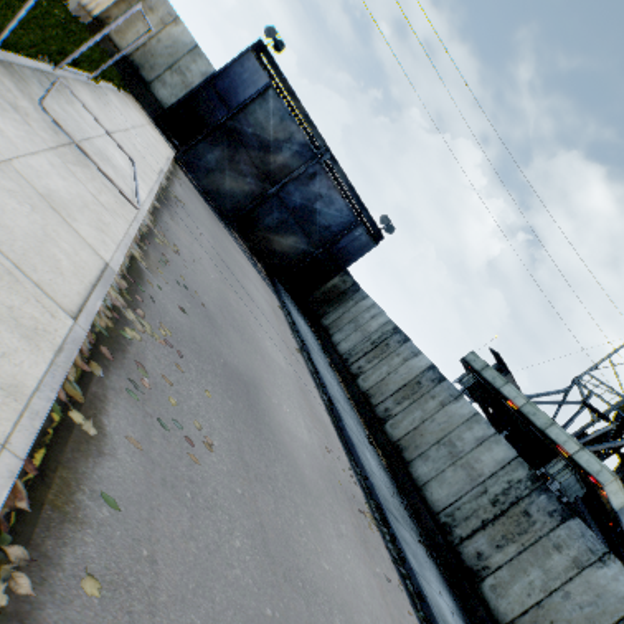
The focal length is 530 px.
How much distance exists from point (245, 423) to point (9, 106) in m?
4.94

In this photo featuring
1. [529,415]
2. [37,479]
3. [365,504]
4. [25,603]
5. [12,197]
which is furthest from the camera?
[529,415]

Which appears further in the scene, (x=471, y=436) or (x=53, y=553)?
(x=471, y=436)

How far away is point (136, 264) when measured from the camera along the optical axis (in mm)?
8062

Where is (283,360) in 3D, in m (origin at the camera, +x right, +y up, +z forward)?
(-0.70, -1.36, 14.00)

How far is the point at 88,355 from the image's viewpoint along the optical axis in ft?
15.8

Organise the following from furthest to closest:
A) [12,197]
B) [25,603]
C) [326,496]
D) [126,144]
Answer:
[126,144] → [326,496] → [12,197] → [25,603]

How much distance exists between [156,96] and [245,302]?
14643 mm

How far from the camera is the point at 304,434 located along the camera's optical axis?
403 inches

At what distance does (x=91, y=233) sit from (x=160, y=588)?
442cm

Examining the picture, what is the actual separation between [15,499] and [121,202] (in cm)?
680

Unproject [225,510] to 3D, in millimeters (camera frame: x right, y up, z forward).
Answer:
(-808, -1924, 4977)

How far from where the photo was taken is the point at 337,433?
13900 mm

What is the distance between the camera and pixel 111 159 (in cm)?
1069

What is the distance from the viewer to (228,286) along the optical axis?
563 inches

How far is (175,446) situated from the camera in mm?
5030

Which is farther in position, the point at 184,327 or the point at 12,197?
the point at 184,327

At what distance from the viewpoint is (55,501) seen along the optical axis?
3.17m

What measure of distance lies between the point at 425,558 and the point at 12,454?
1085 centimetres

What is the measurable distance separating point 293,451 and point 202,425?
2.99 m

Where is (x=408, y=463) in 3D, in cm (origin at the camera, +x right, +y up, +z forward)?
(313, -487, 1622)

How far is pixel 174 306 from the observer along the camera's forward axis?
8335 millimetres

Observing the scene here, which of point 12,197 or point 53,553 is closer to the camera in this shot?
point 53,553
